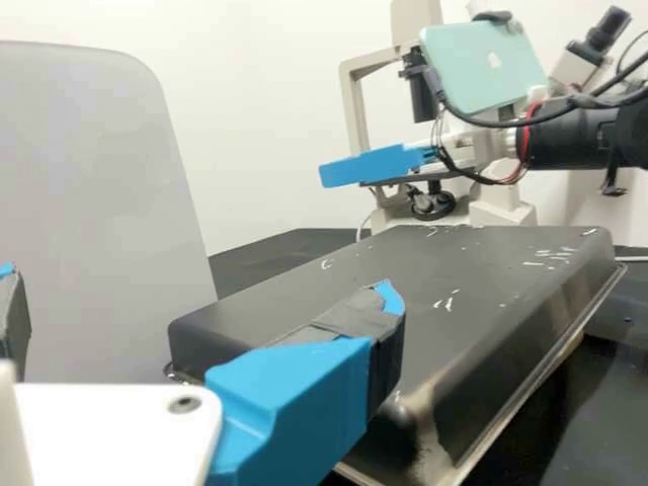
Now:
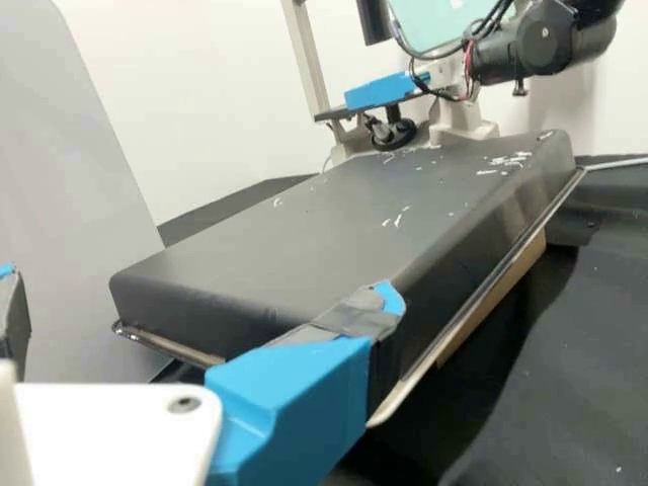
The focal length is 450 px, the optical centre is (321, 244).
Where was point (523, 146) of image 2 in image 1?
[568, 241]
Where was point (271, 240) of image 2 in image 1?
[324, 305]
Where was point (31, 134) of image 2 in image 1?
[122, 187]
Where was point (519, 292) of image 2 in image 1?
[557, 381]
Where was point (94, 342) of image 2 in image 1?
[144, 383]
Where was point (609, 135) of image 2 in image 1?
[645, 228]
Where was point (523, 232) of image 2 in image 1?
[567, 326]
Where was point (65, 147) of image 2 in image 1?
[147, 200]
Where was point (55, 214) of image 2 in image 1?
[130, 259]
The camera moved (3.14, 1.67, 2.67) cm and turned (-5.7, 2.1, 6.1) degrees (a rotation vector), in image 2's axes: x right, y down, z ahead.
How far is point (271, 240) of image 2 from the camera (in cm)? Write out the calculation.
In image 1: (324, 305)
Lens distortion: small
With the camera's turn undone = (324, 305) rotated by (5.7, -2.1, -6.1) degrees = (312, 260)
Parallax in x = 312 − 271 = 41 px
Pixels from centre = 312 − 321 = -9 px
Depth = (focal length × move right − pixels from centre × move ahead) / parallax = (450 × 3.14 − (-9) × 2.67) / 41 = (1413 − (-24.03)) / 41 = 1437.03 / 41 = 35.0 cm
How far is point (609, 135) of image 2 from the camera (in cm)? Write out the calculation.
In image 1: (645, 228)
Lens distortion: too large to triangulate
Depth ≈ 66.7 cm
